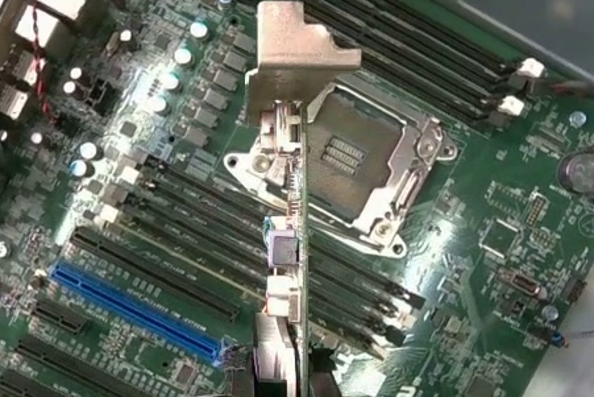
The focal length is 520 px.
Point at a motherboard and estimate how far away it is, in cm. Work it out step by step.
Pixel: (465, 203)
Endpoints: (1, 136), (528, 381)
Span in pixels = sqrt((528 - 1)^2 + (381 - 136)^2) = 581 px
Physical span ≈ 29.7 cm
Depth = focal length * physical span / span in pixels = 520 * 29.7 / 581 = 26.6 cm
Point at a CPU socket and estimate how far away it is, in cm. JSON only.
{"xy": [374, 148], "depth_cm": 25.9}
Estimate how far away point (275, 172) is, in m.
0.26
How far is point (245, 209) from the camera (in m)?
0.26
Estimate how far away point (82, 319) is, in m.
0.26
